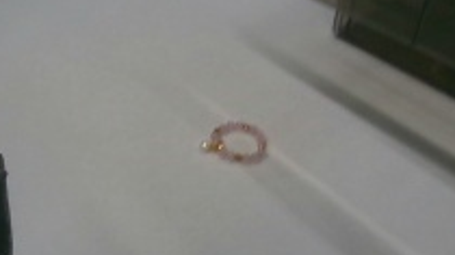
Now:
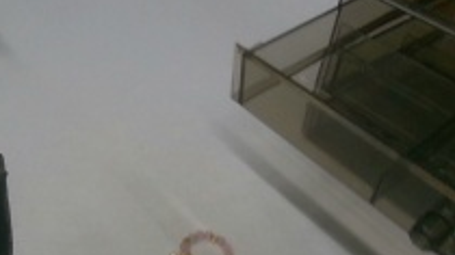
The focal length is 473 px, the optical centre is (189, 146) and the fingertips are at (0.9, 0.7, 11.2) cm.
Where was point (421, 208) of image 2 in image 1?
out of view
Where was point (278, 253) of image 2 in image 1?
[314, 139]
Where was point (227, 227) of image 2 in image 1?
[258, 117]
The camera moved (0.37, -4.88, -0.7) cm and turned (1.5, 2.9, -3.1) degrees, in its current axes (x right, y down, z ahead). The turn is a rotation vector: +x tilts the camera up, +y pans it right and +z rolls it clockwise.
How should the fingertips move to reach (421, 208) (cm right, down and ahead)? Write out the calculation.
Same point in image 1: out of view, so can't triangulate
Depth ~ 15.9 cm
Right of the camera = (x - centre x) * depth / focal length = (421 - 189) * 15.9 / 473 = 7.8 cm
Down from the camera = (y - centre y) * depth / focal length = (208 - 146) * 15.9 / 473 = 2.1 cm
Offset = (right, down, depth) - fingertips = (7.8, 2.1, 15.9) - (0.9, 0.7, 11.2) = (6.9, 1.4, 4.7) cm
Between the fingers? no
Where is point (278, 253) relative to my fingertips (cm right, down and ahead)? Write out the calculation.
Same point in image 1: (314, 139)
Lens distortion: small
Corrected for the turn = (314, 139) rotated by (-1.5, -2.9, 3.1) degrees = (289, 157)
Disparity in y = 157 - 253 = -96 px
Pixels from centre = 157 - 146 = 11 px
Depth = (focal length * move down - pixels from centre * move ahead) / disparity = (473 * (-4.88) - 11 * (-0.7)) / (-96) = (-2308.24 - (-7.7)) / (-96) = -2300.54 / (-96) = 24.0 cm
Right of the camera = (x - centre x) * depth / focal length = (278 - 189) * 24.0 / 473 = 4.5 cm
Down from the camera = (y - centre y) * depth / focal length = (253 - 146) * 24.0 / 473 = 5.4 cm
Offset = (right, down, depth) - fingertips = (4.5, 5.4, 24.0) - (0.9, 0.7, 11.2) = (3.6, 4.7, 12.8) cm
Between the fingers? no
